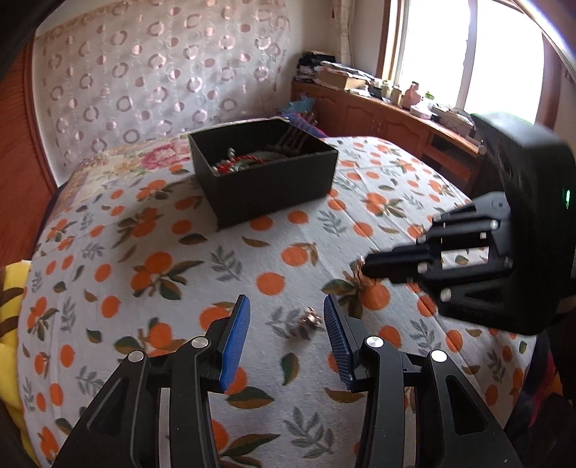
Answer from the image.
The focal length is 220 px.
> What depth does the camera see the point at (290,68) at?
168.7 cm.
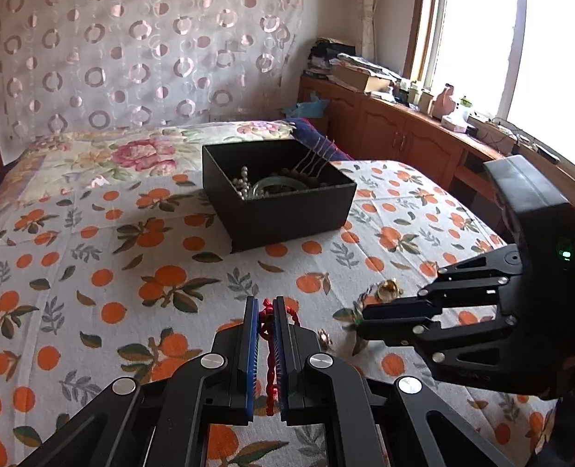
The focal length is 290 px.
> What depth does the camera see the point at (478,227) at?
39.0 cm.
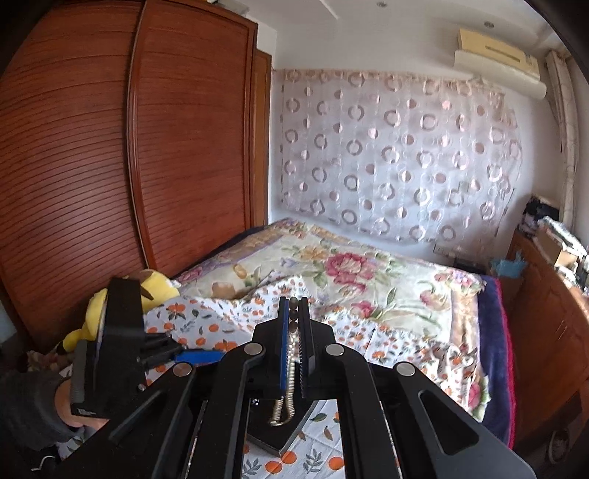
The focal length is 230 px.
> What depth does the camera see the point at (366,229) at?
203.7 cm.
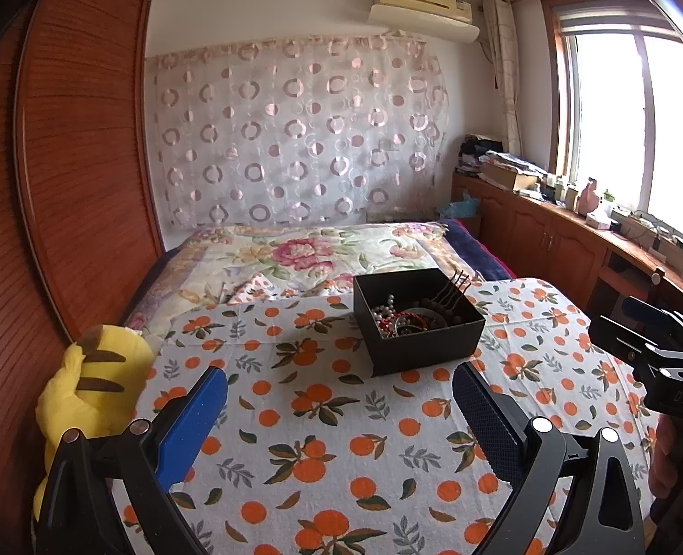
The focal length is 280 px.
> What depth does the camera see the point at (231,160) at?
185.4 cm.
